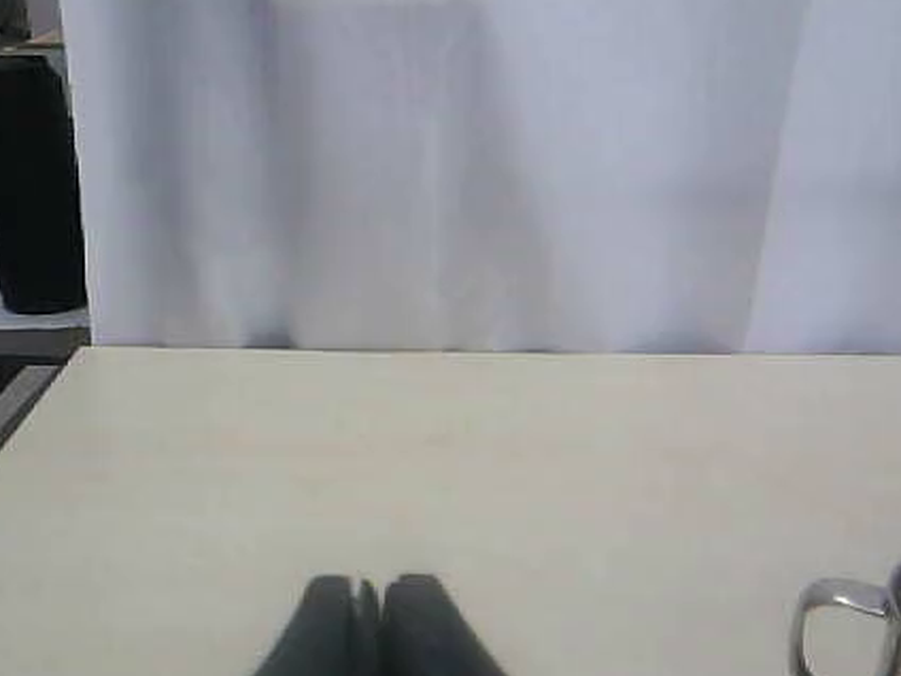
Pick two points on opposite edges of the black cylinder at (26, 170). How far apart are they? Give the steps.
Physical size ~ 16.6 cm
Edges: (3, 55), (55, 312)
Apparent size = sqrt((55 - 3)**2 + (312 - 55)**2) = 262 px
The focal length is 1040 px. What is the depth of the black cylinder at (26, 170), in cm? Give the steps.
Distance from the camera = focal length * physical size / apparent size = 1040 * 16.6 / 262 = 65.9 cm
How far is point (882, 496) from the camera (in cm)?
52.6
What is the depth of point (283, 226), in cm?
63.8
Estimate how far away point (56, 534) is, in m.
0.504
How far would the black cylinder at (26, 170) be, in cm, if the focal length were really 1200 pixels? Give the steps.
Distance from the camera = focal length * physical size / apparent size = 1200 * 16.6 / 262 = 76.0 cm
